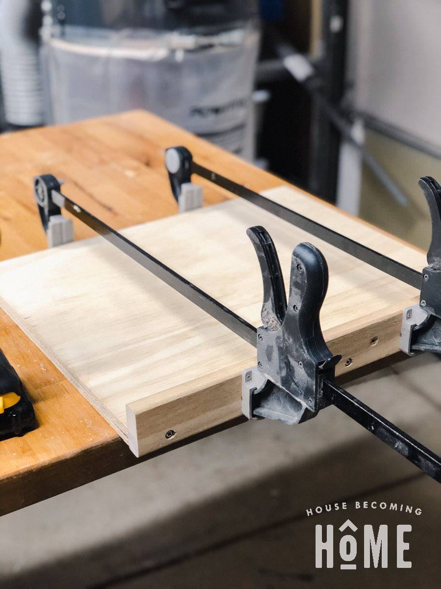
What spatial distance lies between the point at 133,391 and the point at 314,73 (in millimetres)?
2043

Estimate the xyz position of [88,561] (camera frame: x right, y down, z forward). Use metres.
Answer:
(-0.28, 0.56, 1.45)

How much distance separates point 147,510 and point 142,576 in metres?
0.17

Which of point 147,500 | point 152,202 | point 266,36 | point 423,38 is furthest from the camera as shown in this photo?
point 266,36

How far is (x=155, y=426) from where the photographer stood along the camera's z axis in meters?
0.59

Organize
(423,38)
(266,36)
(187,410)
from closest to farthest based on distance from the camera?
(187,410), (423,38), (266,36)

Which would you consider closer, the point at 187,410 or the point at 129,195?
the point at 187,410

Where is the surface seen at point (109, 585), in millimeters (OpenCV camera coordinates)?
(-225, 589, 1394)

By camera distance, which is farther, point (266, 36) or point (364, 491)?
point (266, 36)

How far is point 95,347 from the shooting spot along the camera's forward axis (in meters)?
0.72

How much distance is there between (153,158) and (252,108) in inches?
35.0

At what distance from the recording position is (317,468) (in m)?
1.67

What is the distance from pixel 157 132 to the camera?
4.55ft

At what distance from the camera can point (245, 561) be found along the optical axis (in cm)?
144

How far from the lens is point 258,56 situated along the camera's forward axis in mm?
2512

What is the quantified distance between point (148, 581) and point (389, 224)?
1.49 meters

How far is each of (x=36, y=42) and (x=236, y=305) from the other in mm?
1528

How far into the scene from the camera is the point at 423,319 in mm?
684

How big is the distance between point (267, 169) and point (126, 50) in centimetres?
118

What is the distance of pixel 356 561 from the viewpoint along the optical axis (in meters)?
1.43

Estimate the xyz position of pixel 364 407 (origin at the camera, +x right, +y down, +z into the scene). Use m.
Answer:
(0.11, 0.09, 0.53)

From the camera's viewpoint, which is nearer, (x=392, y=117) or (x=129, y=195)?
(x=129, y=195)

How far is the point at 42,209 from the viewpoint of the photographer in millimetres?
949
